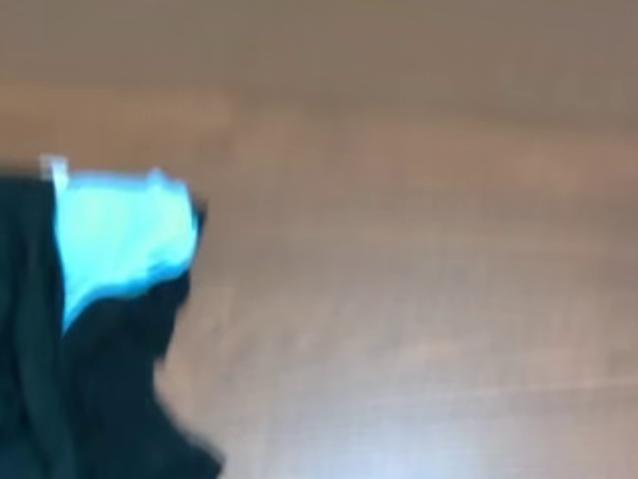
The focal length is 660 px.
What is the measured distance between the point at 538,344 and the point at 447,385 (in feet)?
0.287

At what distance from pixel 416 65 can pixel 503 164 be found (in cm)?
12.7

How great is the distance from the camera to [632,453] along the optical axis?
1.672ft

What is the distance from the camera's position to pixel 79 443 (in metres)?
0.431

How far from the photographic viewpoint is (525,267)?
590 mm

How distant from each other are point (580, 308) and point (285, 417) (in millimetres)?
268

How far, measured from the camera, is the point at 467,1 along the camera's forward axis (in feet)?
1.821

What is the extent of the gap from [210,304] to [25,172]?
21.2 cm

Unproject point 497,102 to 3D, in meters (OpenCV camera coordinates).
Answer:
(0.169, -0.131, 0.658)

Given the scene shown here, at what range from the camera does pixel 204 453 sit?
44.9 centimetres

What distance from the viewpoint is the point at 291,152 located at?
0.629 metres

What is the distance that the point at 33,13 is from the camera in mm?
560

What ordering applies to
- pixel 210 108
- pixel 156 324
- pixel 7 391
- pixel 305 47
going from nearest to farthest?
pixel 7 391 → pixel 156 324 → pixel 305 47 → pixel 210 108

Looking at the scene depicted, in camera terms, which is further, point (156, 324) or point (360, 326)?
point (360, 326)

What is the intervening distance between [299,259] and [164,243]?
117mm

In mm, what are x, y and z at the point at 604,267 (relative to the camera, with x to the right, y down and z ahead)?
(247, 25, 601)

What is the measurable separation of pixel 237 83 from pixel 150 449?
35.7 cm

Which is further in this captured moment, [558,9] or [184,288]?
[558,9]

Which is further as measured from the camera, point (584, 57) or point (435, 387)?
point (584, 57)

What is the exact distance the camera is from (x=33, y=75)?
24.66 inches

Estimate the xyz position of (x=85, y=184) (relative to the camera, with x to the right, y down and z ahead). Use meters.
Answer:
(-0.208, -0.049, 0.569)

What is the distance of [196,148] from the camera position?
61.6 centimetres

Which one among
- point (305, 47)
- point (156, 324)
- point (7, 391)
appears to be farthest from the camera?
point (305, 47)
